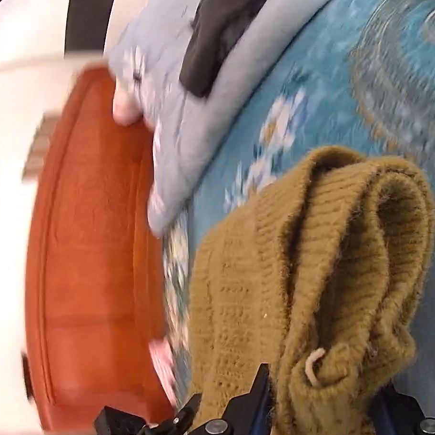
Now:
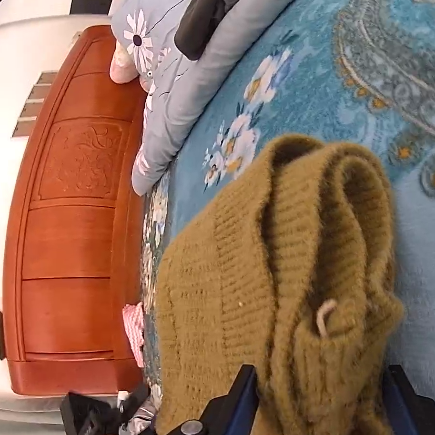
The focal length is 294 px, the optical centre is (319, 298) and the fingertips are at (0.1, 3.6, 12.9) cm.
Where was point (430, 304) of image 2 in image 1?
out of view
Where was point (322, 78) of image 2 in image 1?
[346, 126]
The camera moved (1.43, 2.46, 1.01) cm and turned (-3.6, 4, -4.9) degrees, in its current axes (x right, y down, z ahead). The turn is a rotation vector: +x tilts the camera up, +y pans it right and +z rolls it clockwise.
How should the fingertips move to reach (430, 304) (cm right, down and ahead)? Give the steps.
Match in image 1: out of view, so can't triangulate
Depth: about 11.2 cm
Right of the camera: about 4.5 cm
Down from the camera: about 0.2 cm
From the fingertips = (right, down, depth) - fingertips = (4.5, 0.2, 11.2) - (0.1, 3.6, 12.9) = (4.4, -3.4, -1.7) cm
Would closing now pinch that exact spot? no
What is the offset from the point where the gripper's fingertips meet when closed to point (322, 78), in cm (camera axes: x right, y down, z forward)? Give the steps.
Match in image 1: (346, 126)
Lens distortion: too large to triangulate
Depth: about 16.4 cm
Right of the camera: about 0.2 cm
Down from the camera: about -15.4 cm
From the fingertips = (right, down, depth) - fingertips = (0.2, -15.4, 16.4) - (0.1, 3.6, 12.9) = (0.1, -19.0, 3.5) cm
Would closing now pinch that exact spot? no
